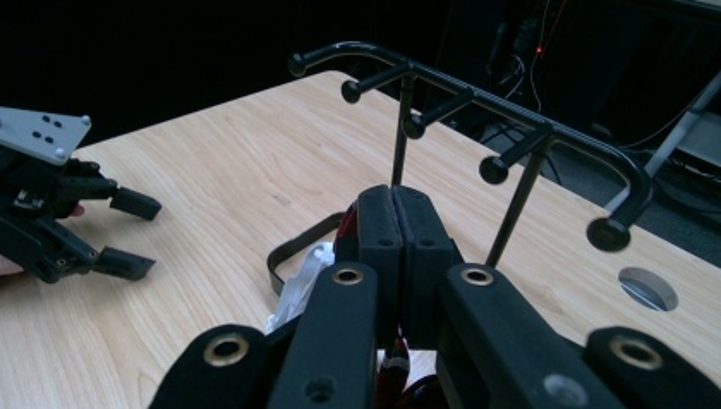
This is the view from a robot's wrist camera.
Need to know how much deeper the point at (210,179) is than the point at (72,354).
Answer:
about 15.5 centimeters
From this vantage point, how far off is the point at (625,136)?
Answer:
about 172.6 centimeters
Range to the point at (481,274)?
Answer:
about 7.4 centimeters
Let me know the depth of the point at (581,162).
Answer:
about 167.2 centimeters
Is the point at (237,382) farther from the camera than the point at (28,294), or is it the other way around?
Answer:
the point at (28,294)
what is distance between the point at (72,354) and the point at (625,136)
Answer:
about 209.5 centimeters
